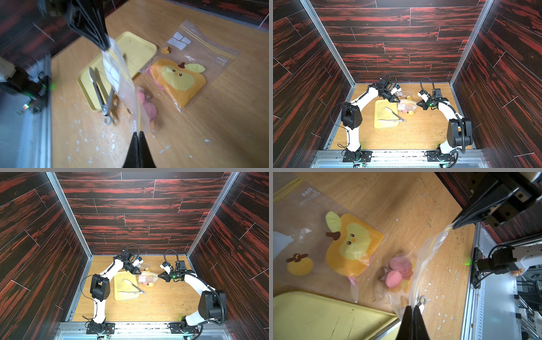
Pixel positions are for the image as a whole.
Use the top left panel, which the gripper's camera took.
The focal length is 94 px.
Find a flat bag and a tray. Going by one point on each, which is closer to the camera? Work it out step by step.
Flat bag: pixel (189, 68), depth ≈ 25.1 cm
Tray: pixel (136, 48), depth ≈ 38.6 cm
Compare the depths: 25.1 < 38.6
Answer: flat bag
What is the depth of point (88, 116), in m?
0.32
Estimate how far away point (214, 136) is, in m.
0.19
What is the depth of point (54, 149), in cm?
30.2
